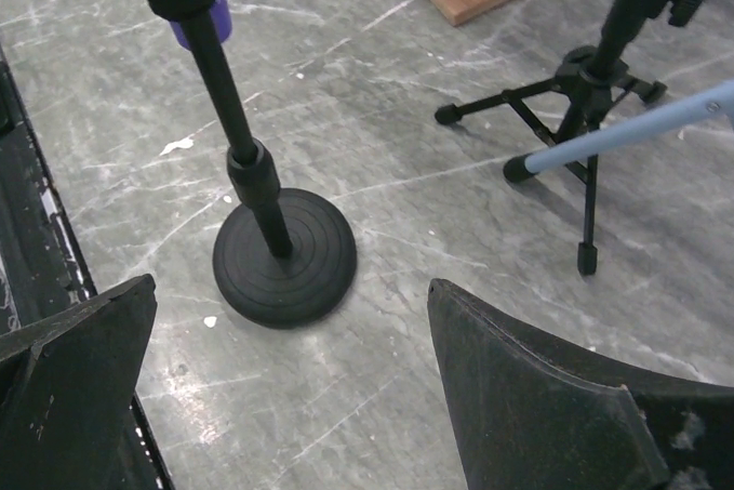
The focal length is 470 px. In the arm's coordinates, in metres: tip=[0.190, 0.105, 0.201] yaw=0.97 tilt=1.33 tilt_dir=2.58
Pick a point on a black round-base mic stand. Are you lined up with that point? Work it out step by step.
Black round-base mic stand: at (285, 252)
Where the gripper would land, going straight down: (351, 381)
Error right in the picture ~ -0.043 m
Error up in the picture ~ 0.091 m
Picture right, in the arm's axes = (cos(yaw), sin(yaw)) = (cos(0.97), sin(0.97)) = (0.565, 0.825)
Picture up, in the arm's axes = (-sin(yaw), cos(yaw)) = (-0.825, 0.565)
Move = error right * picture right + error up * picture up = -0.043 * (0.565, 0.825) + 0.091 * (-0.825, 0.565) = (-0.099, 0.016) m
New position = tip + move = (0.190, 0.105) + (-0.099, 0.016) = (0.091, 0.121) m
Length of the move = sqrt((-0.099)**2 + 0.016**2) = 0.100 m
Lined up (within 0.02 m)? 0.100 >= 0.02, so no
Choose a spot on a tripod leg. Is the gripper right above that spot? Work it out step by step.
Tripod leg: at (451, 114)
Where the gripper would land, going straight down: (351, 381)
Error right in the picture ~ 0.091 m
Error up in the picture ~ 0.203 m
Picture right, in the arm's axes = (cos(yaw), sin(yaw)) = (cos(0.97), sin(0.97)) = (0.565, 0.825)
Picture up, in the arm's axes = (-sin(yaw), cos(yaw)) = (-0.825, 0.565)
Move = error right * picture right + error up * picture up = 0.091 * (0.565, 0.825) + 0.203 * (-0.825, 0.565) = (-0.116, 0.190) m
New position = tip + move = (0.190, 0.105) + (-0.116, 0.190) = (0.074, 0.295) m
Length of the move = sqrt((-0.116)**2 + 0.190**2) = 0.223 m
Lined up (within 0.02 m)? 0.223 >= 0.02, so no
